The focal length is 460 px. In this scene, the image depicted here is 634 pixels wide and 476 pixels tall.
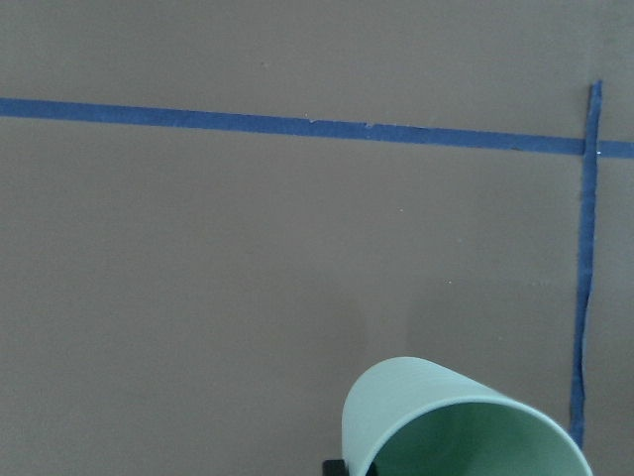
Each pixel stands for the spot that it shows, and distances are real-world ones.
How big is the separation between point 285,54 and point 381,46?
0.057 meters

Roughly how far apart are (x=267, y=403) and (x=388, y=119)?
18.0 centimetres

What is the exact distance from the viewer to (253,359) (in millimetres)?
266

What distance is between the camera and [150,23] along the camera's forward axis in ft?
0.885

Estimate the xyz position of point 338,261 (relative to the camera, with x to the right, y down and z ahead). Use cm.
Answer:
(1.2, 1.2, 26.9)

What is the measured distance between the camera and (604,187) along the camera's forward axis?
278mm

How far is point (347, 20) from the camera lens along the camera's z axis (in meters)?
0.274

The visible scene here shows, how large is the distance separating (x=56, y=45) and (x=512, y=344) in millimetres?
319

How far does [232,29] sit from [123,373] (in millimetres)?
210

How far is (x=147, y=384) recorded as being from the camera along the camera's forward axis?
26.4cm

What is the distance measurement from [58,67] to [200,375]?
19.6cm

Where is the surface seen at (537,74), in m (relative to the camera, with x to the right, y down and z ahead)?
(0.133, -0.100, 0.278)

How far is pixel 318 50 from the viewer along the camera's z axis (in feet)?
0.895

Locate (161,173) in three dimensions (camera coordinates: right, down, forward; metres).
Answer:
(-0.090, -0.039, 0.268)

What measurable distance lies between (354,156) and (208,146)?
8.5cm

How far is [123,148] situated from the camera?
268 mm

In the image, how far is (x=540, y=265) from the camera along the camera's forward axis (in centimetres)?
27.4

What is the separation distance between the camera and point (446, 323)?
10.67 inches
